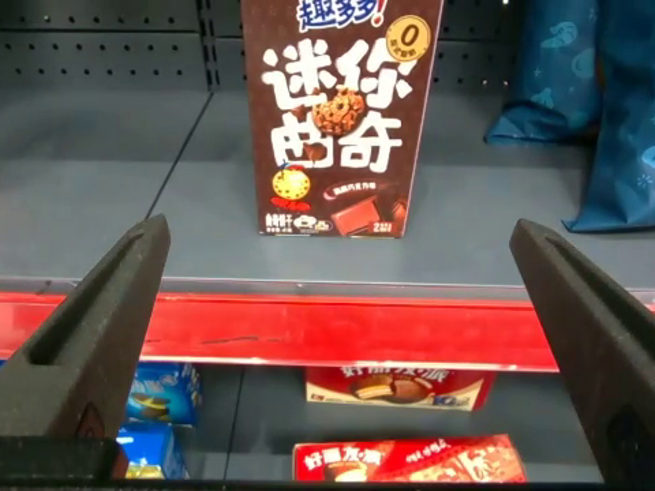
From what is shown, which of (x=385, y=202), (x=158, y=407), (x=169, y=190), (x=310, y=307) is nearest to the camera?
(x=310, y=307)

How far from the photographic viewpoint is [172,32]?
0.442 m

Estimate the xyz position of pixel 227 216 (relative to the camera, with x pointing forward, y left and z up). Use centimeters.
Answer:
(30.7, 7.0, 2.0)

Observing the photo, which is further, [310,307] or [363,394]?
[363,394]

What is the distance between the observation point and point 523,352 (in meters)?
0.261

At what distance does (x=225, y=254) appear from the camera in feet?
0.902

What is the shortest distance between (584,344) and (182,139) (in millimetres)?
365

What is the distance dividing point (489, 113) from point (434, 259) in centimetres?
23.7

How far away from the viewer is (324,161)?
0.864 feet

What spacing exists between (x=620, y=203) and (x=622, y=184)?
12mm

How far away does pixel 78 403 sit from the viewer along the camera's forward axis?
0.235 ft

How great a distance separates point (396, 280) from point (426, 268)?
2.3cm

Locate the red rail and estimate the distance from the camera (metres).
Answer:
[287, 329], 0.252 metres

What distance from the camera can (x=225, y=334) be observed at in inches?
9.97

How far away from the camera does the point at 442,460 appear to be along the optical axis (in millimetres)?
493

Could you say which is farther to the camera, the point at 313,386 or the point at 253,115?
the point at 313,386

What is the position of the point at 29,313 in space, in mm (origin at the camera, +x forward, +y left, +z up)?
(245, 169, -38)

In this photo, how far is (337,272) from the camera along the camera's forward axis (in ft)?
0.871
